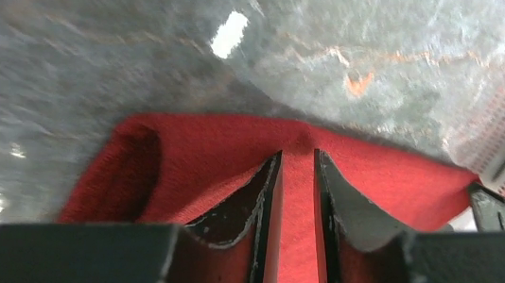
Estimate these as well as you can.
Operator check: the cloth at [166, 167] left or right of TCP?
left
